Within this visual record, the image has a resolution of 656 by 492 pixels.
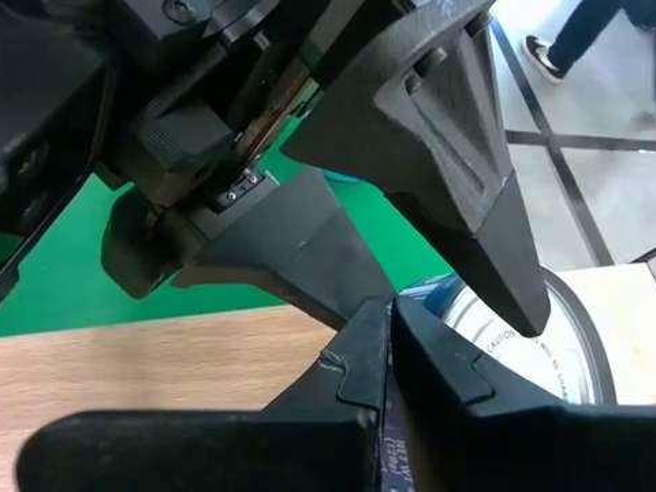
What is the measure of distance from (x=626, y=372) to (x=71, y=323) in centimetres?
34.3

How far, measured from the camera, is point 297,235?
0.140 m

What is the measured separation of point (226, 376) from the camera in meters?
0.180

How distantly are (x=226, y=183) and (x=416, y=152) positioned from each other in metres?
0.070

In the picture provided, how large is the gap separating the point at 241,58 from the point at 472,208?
2.34 inches

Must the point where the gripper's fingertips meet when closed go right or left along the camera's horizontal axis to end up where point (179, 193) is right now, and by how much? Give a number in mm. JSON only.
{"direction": "left", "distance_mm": 56}

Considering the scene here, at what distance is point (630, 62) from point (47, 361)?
2.958 meters

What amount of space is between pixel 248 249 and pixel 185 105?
4.4 cm

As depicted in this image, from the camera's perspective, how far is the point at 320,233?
143 millimetres

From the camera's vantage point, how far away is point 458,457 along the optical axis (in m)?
0.062

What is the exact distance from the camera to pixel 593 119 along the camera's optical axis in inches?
77.91

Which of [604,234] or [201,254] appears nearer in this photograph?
[201,254]

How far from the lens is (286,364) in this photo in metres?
0.187

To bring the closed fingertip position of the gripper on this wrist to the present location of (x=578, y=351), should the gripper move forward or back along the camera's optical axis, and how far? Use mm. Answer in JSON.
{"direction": "forward", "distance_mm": 33}

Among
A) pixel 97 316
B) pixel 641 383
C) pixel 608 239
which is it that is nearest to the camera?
pixel 641 383

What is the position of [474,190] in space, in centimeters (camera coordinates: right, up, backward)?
(3.2, 1.2, -9.5)

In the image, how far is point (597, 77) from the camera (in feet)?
7.069

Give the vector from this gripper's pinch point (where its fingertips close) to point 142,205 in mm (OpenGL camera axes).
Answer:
(-72, 30, -27)

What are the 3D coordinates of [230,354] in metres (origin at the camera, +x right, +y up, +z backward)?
(-0.040, -0.044, -0.184)

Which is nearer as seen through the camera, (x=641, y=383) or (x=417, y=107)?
(x=417, y=107)

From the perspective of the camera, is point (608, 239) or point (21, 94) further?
point (608, 239)

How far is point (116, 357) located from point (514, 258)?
149 mm

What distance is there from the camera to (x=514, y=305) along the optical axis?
10.5 cm

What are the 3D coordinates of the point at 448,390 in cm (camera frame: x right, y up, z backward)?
(1.8, -2.1, -6.4)

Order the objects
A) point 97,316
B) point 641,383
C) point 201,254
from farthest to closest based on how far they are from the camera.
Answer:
point 97,316
point 641,383
point 201,254

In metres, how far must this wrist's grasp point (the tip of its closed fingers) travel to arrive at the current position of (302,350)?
0.091

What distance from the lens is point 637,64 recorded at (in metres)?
2.303
